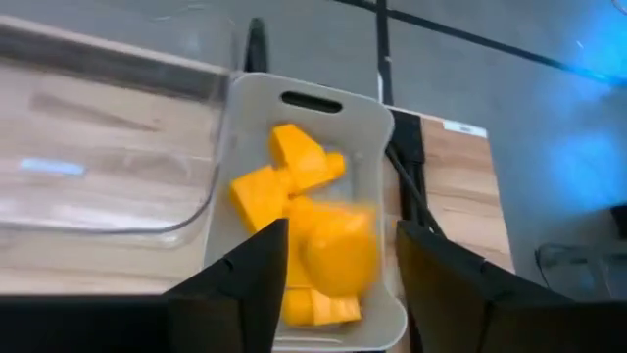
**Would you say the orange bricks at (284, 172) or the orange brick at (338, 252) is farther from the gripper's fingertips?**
The orange bricks

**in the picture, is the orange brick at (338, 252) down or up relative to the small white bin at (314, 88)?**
Down

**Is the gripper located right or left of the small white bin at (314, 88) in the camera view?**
Right

